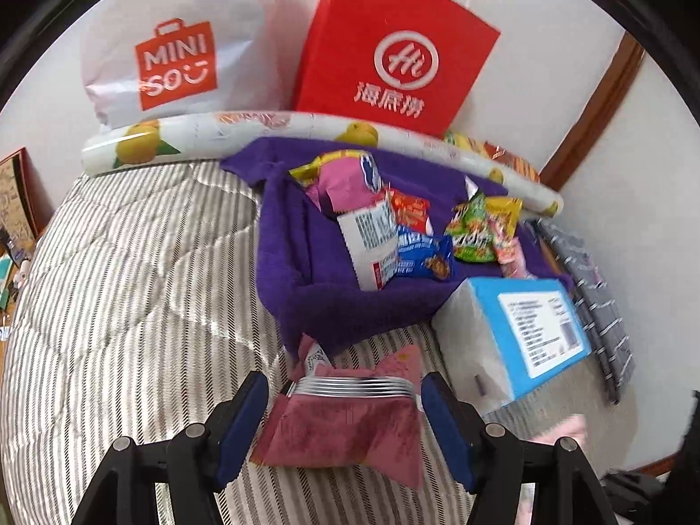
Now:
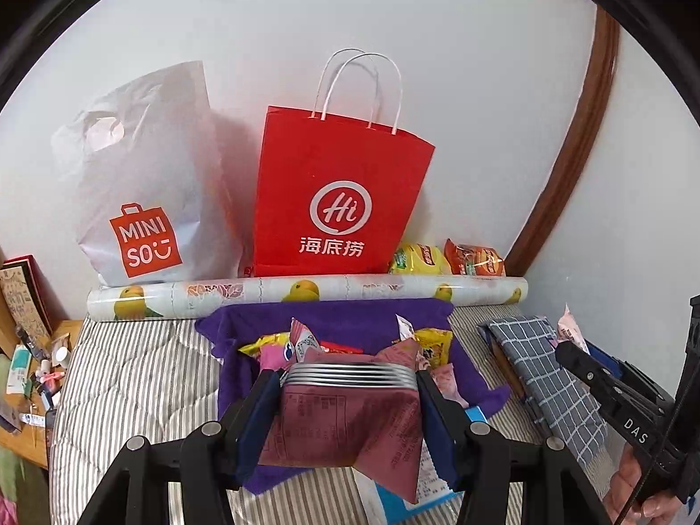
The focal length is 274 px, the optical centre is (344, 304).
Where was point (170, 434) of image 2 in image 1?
[174, 285]
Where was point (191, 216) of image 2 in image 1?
[244, 33]
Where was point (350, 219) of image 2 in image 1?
[414, 74]
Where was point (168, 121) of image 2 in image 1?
out of view
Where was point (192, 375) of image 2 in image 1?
[213, 212]
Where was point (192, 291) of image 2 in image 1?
[225, 119]
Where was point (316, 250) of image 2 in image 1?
[373, 100]
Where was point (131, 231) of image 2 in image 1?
[159, 56]
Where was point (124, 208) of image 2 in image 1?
[159, 28]
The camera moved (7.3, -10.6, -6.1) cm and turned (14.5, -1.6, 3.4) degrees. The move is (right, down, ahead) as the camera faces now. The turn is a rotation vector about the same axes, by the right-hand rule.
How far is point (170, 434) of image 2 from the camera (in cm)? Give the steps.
Same point in image 1: (174, 285)
Lens distortion: too large to triangulate
Depth by eye ≈ 23.1 cm
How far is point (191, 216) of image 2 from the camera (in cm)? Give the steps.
Same point in image 1: (244, 33)
Lens distortion: too large to triangulate
Depth by eye ≈ 27.5 cm
